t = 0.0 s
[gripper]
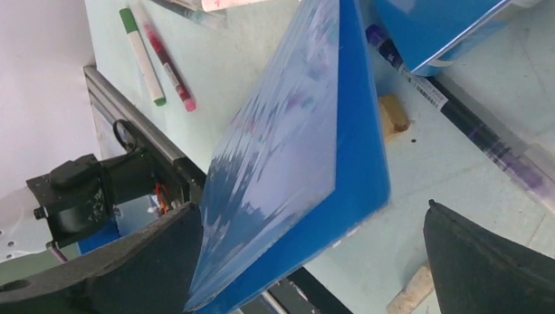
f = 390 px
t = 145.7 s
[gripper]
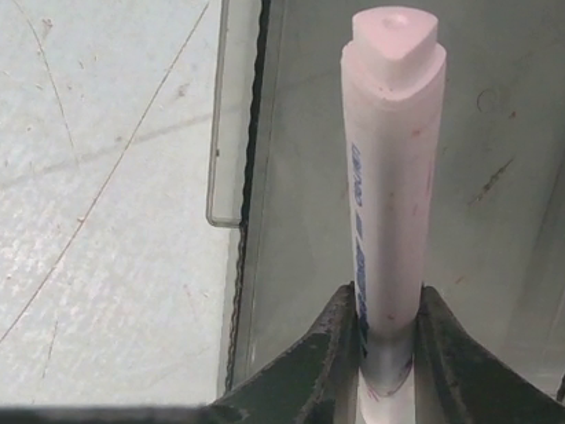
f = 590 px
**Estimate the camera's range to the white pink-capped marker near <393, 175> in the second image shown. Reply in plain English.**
From where the picture was taken, the white pink-capped marker near <393, 175> in the second image shown is about 7.9 centimeters away.

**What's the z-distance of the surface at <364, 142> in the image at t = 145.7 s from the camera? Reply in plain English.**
The surface at <364, 142> in the image at t = 145.7 s sits 7.6 centimeters from the camera.

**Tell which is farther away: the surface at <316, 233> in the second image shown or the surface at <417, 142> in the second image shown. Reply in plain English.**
Of the surface at <316, 233> in the second image shown and the surface at <417, 142> in the second image shown, the one sitting further away is the surface at <316, 233> in the second image shown.

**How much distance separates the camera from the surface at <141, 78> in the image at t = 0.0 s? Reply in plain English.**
Looking through the camera, the surface at <141, 78> in the image at t = 0.0 s is about 51.9 centimeters away.

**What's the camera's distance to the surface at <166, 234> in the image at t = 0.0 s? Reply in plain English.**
In camera coordinates, the surface at <166, 234> in the image at t = 0.0 s has a depth of 11.4 centimeters.

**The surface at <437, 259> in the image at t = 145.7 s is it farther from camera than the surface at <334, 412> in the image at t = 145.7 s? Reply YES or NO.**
YES

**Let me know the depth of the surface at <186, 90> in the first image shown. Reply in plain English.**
The surface at <186, 90> in the first image shown has a depth from the camera of 41.7 centimeters.

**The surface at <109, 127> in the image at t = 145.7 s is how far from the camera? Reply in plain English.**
The camera is separated from the surface at <109, 127> in the image at t = 145.7 s by 19.2 centimeters.

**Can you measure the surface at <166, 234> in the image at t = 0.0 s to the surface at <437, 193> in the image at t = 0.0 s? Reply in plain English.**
The Euclidean distance from the surface at <166, 234> in the image at t = 0.0 s to the surface at <437, 193> in the image at t = 0.0 s measures 14.5 centimeters.

